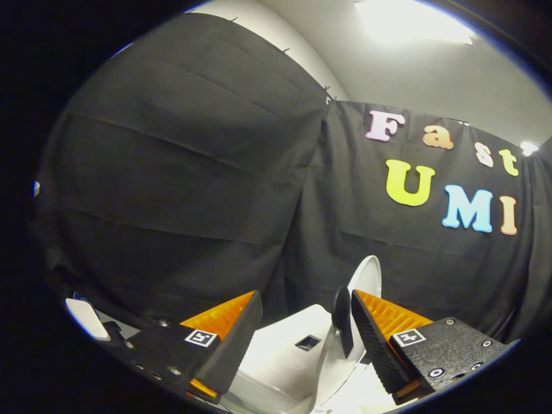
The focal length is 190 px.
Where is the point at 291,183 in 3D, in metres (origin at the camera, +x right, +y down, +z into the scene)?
(0.083, -0.145, 1.016)

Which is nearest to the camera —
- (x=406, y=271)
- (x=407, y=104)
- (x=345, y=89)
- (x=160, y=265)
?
(x=160, y=265)

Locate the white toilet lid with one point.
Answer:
(368, 274)

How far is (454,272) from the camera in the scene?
602 mm

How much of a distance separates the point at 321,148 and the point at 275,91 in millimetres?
507

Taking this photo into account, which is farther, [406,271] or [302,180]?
[302,180]

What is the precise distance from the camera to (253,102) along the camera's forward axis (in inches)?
32.31

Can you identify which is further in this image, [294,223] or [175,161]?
[294,223]

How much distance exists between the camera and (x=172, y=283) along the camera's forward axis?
0.620 metres

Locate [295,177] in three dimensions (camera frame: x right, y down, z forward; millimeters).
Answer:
(107, -189, 1033)

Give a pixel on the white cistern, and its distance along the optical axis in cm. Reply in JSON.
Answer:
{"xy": [284, 350], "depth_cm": 25.8}

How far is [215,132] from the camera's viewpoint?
0.724 meters

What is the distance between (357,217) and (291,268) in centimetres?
49.0

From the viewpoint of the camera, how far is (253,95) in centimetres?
81.3

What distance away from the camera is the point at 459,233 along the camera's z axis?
65.0cm

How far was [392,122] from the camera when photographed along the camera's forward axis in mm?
1018

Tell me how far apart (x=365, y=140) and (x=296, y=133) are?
17.82 inches

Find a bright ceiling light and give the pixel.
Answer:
(415, 23)

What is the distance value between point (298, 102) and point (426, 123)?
0.937 meters

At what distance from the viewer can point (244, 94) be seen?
2.553ft
